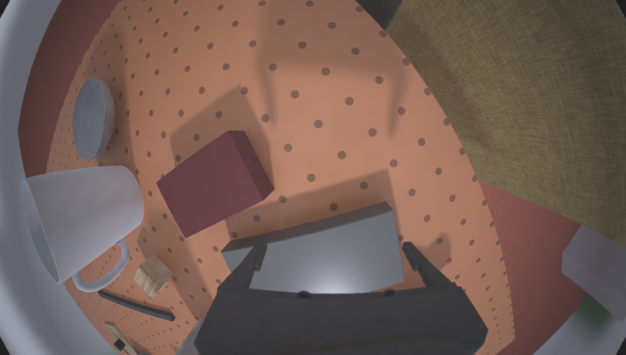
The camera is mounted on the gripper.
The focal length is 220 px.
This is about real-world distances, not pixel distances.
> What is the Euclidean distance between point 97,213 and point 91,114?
~0.167 m
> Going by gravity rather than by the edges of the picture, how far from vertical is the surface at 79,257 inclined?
~2°
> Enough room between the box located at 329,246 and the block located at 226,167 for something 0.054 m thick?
nope
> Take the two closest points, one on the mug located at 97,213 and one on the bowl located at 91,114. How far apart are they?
~0.012 m
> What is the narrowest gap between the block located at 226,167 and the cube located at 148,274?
~0.095 m
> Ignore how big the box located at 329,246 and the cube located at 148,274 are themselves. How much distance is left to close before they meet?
~0.104 m
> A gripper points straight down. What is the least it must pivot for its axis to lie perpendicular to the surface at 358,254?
~0°
